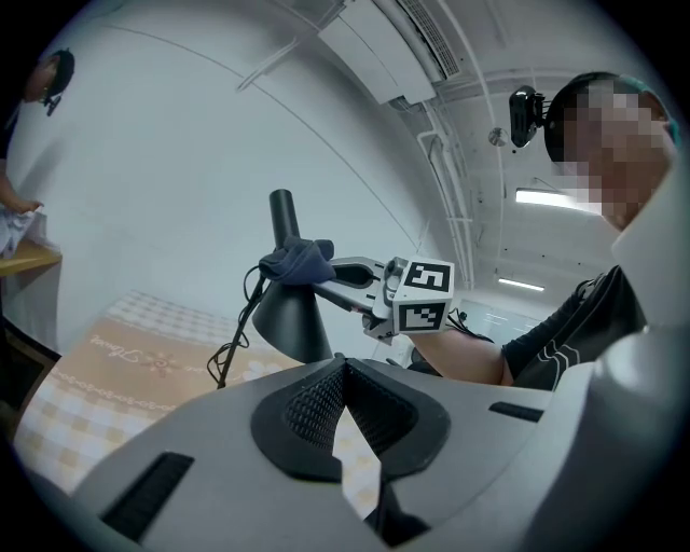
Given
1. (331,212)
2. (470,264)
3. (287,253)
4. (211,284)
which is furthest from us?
(470,264)

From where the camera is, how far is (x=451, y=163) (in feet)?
4.360

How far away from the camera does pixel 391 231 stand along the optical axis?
5.967ft

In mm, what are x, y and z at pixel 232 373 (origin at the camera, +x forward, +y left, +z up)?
(425, 366, -314)

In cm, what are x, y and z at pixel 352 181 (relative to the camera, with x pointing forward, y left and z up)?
(130.7, -6.6, 84.4)

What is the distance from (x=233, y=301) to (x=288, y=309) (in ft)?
2.862

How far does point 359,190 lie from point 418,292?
4.802 feet

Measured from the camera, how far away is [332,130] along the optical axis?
1071 mm

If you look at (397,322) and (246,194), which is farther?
(246,194)

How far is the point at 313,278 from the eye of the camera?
21.7 centimetres

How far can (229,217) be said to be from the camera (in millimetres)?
784

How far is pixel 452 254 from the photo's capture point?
146.51 inches

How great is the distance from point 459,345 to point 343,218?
1.277 metres

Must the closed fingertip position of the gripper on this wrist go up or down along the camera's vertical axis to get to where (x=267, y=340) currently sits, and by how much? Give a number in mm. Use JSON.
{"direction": "down", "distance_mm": 33}

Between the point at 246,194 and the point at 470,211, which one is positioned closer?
the point at 246,194

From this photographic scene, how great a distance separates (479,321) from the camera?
4.126m

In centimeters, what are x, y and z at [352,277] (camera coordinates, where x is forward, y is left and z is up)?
(26.7, -1.2, 0.0)

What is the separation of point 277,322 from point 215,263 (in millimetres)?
853

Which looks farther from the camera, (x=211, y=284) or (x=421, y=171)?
(x=421, y=171)

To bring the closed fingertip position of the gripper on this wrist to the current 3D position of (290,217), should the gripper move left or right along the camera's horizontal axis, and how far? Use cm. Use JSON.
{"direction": "left", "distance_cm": 10.4}

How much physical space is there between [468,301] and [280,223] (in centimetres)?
600.9

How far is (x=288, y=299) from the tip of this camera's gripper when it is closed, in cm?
15.1

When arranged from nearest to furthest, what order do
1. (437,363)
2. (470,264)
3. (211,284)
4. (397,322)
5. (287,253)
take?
(397,322) → (287,253) → (437,363) → (211,284) → (470,264)

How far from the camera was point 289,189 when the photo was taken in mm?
982

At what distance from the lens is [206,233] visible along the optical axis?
0.718m

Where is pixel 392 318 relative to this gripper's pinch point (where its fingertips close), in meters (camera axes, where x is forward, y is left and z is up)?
(0.082, -0.051, 0.003)

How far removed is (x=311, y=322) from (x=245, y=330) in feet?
2.437
